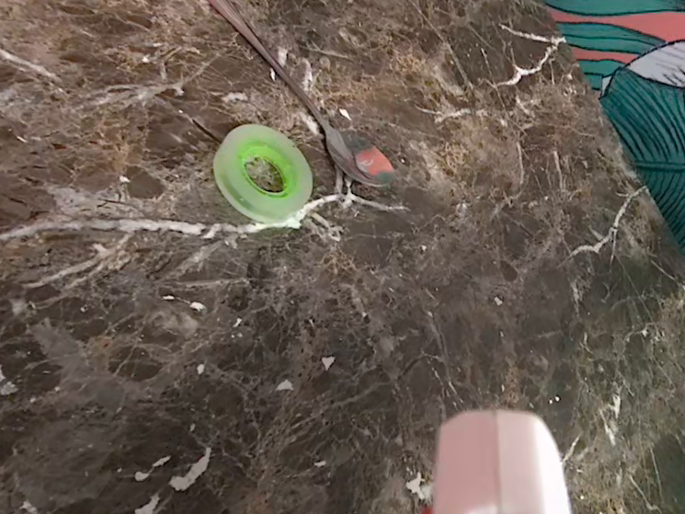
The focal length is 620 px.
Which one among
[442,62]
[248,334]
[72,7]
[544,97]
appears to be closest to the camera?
[248,334]

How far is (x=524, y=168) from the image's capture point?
1.690ft

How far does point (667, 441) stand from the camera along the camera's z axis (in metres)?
0.471

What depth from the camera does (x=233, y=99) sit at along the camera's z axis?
0.383 metres

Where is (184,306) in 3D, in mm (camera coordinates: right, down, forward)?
(-69, 23, 315)

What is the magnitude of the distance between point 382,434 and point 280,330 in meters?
0.075

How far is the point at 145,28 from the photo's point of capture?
1.223 ft

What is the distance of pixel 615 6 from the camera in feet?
2.236

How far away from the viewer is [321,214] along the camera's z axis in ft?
1.249

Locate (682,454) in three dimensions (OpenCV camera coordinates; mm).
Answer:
(292, 159, 474)

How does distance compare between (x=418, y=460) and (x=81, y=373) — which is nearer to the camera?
(x=81, y=373)

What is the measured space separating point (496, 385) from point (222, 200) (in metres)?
0.199

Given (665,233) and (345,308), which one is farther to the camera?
(665,233)

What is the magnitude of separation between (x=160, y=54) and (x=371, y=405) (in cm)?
20.8

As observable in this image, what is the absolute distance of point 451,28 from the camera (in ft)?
1.776

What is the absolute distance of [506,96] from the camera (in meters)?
0.545

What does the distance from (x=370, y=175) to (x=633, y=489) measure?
29.3 cm

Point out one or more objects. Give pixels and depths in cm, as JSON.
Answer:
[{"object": "slim metal spoon", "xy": [282, 72], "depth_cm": 40.8}]
